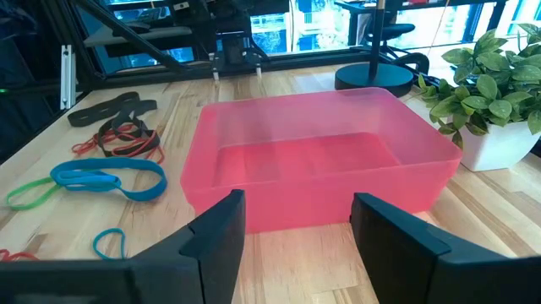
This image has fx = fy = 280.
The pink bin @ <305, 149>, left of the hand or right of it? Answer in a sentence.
From the hand's current position, the pink bin @ <305, 149> is to the right.
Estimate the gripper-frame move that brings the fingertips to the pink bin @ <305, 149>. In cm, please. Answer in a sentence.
Using the gripper's own axes, the move from the fingertips to the pink bin @ <305, 149> is 3.2 centimetres to the right, 7.5 centimetres down and 26.7 centimetres forward.
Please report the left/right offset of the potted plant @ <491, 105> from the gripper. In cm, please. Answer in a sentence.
The sideways correction needed to align the end effector with the potted plant @ <491, 105> is 18.8 centimetres to the right.
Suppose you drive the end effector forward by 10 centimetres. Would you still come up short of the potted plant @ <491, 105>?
yes
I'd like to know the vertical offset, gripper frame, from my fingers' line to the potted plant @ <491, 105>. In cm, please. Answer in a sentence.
To bring the jaws onto the potted plant @ <491, 105> vertically in the wrist view, the gripper should travel 0.8 centimetres up.
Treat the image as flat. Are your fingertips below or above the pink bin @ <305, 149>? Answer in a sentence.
The fingertips appear below the pink bin @ <305, 149> in the image.
